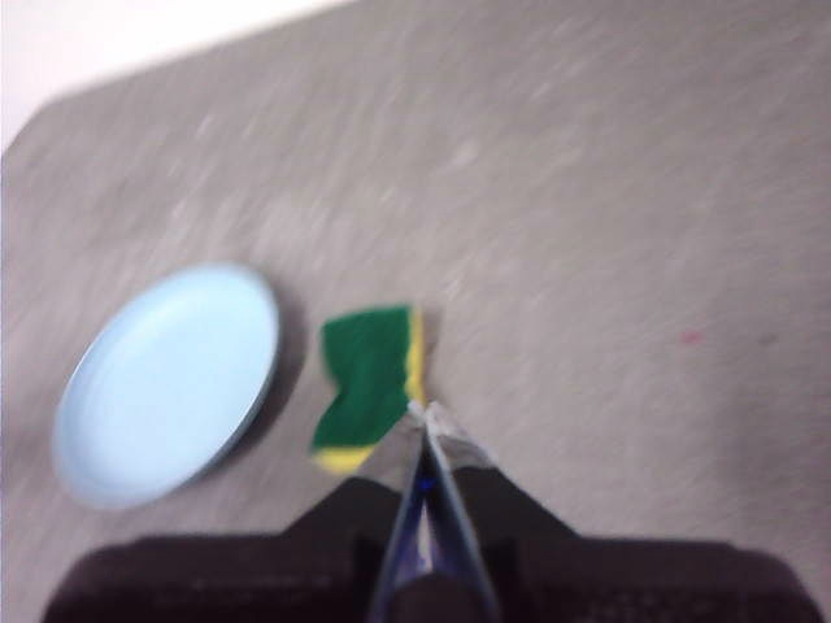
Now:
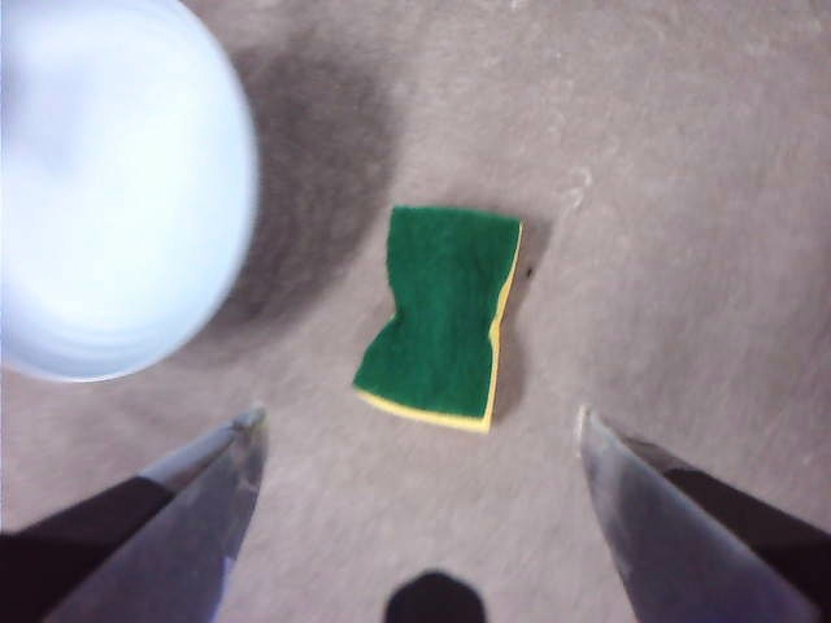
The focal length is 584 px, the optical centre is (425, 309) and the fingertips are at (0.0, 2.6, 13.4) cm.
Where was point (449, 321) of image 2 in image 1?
[371, 383]
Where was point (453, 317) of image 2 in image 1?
[374, 380]
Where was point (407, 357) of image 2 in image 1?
[347, 416]
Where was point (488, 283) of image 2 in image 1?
[397, 351]
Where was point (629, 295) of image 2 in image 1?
[503, 340]
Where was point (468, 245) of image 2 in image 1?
[376, 330]
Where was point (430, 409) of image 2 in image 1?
[367, 443]
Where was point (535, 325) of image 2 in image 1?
[446, 378]
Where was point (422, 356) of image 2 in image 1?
[357, 411]
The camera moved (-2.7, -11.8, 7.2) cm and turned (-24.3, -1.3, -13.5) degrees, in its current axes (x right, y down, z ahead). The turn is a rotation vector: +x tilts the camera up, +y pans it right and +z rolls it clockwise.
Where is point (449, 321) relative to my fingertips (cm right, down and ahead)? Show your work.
In image 1: (371, 383)
Lens distortion: small
Corrected for the turn = (371, 383) rotated by (24.3, 1.3, 13.5) degrees = (396, 118)
Shift in y = 118 - 321 = -203 px
Pixels from centre = 118 - 309 = -191 px
Depth = (focal length * move down - pixels from centre * move ahead) / shift = (584 * (-11.8) - (-191) * 7.2) / (-203) = (-6891.2 - (-1375.2)) / (-203) = -5516 / (-203) = 27.2 cm
Right of the camera = (x - centre x) * depth / focal length = (449 - 425) * 27.2 / 584 = 1.1 cm
Down from the camera = (y - centre y) * depth / focal length = (321 - 309) * 27.2 / 584 = 0.6 cm
From the fingertips = (right, down, depth) - fingertips = (1.1, 0.6, 27.2) - (0.0, 2.6, 13.4) = (1.1, -2.0, 13.8) cm
Between the fingers? no
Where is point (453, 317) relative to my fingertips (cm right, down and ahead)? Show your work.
In image 1: (374, 380)
Lens distortion: small
Corrected for the turn = (374, 380) rotated by (24.3, 1.3, 13.5) degrees = (400, 116)
Shift in y = 116 - 317 = -201 px
Pixels from centre = 116 - 309 = -193 px
Depth = (focal length * move down - pixels from centre * move ahead) / shift = (584 * (-11.8) - (-193) * 7.2) / (-201) = (-6891.2 - (-1389.6)) / (-201) = -5501.6 / (-201) = 27.4 cm
Right of the camera = (x - centre x) * depth / focal length = (453 - 425) * 27.4 / 584 = 1.3 cm
Down from the camera = (y - centre y) * depth / focal length = (317 - 309) * 27.4 / 584 = 0.4 cm
From the fingertips = (right, down, depth) - fingertips = (1.3, 0.4, 27.4) - (0.0, 2.6, 13.4) = (1.3, -2.2, 14.0) cm
Between the fingers? no
